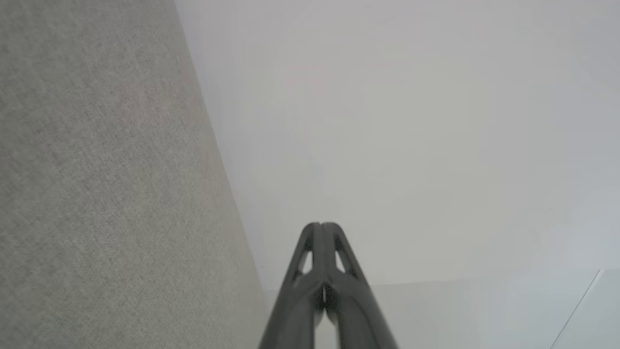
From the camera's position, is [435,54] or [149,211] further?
[435,54]

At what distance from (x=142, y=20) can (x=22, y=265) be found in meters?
0.213

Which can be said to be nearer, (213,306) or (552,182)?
(213,306)

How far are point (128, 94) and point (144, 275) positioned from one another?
0.134 m

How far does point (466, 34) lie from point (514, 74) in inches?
4.06

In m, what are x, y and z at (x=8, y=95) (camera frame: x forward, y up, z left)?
(0.146, 0.037, 0.141)

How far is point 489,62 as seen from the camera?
1.536 feet

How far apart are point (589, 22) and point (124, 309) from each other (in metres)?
0.636

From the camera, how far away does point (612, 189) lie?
560 mm

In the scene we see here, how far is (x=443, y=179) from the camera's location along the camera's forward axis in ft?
1.985

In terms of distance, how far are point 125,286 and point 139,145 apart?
0.103 metres

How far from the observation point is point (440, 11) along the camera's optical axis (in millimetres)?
445

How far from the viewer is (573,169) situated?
1.800 feet

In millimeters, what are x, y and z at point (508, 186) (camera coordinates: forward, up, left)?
(592, -23, -392)

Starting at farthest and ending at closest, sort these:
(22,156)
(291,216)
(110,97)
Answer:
(291,216), (110,97), (22,156)

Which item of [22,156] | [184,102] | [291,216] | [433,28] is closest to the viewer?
[22,156]

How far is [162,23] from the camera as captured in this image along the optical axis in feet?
0.997

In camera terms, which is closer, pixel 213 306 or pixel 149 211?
pixel 149 211

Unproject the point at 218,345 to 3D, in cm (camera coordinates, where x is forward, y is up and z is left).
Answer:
(35.0, -19.4, 10.3)

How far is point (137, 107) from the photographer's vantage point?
24.4 centimetres

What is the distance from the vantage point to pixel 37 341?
148 mm

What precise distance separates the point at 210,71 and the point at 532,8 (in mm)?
505

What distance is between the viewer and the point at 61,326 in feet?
0.530
